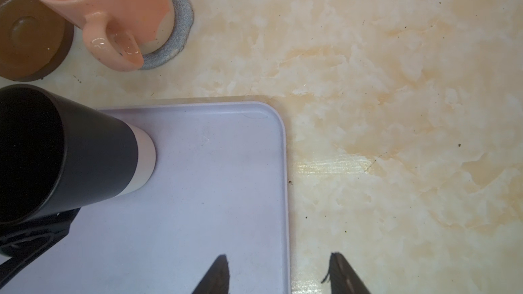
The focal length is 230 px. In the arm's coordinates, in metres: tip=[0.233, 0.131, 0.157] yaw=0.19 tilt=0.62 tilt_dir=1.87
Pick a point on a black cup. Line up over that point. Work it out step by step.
Black cup: pixel (92, 154)
Spot straight below the gripper: (286, 211)
Offset right in the image ≈ -0.136 m
Offset up in the image ≈ 0.049 m
Image right, in the arm's axes = (cos(yaw), sin(yaw)) = (cos(0.19), sin(0.19)) = (0.982, 0.189)
Image up, in the arm's axes = (-sin(yaw), cos(yaw)) = (-0.189, 0.982)
Move = offset right × image right + offset up × image up = -0.136 × (0.982, 0.189) + 0.049 × (-0.189, 0.982) = (-0.143, 0.022) m
New position = tip + move = (0.233, 0.131) + (-0.143, 0.022) = (0.090, 0.153) m
Length of the move = √((-0.143)² + 0.022²) = 0.145 m
Already lined up (within 0.02 m)? 0.145 ≥ 0.02, so no
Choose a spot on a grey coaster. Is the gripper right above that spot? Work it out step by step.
Grey coaster: pixel (180, 30)
Spot straight below the gripper: (286, 211)
Offset right in the image ≈ -0.123 m
Offset up in the image ≈ 0.192 m
Image right, in the arm's axes = (cos(yaw), sin(yaw)) = (cos(0.19), sin(0.19)) = (0.982, 0.189)
Image up, in the arm's axes = (-sin(yaw), cos(yaw)) = (-0.189, 0.982)
Move = offset right × image right + offset up × image up = -0.123 × (0.982, 0.189) + 0.192 × (-0.189, 0.982) = (-0.157, 0.165) m
New position = tip + move = (0.233, 0.131) + (-0.157, 0.165) = (0.076, 0.296) m
Length of the move = √((-0.157)² + 0.165²) = 0.228 m
Lined up (within 0.02 m)? 0.228 ≥ 0.02, so no
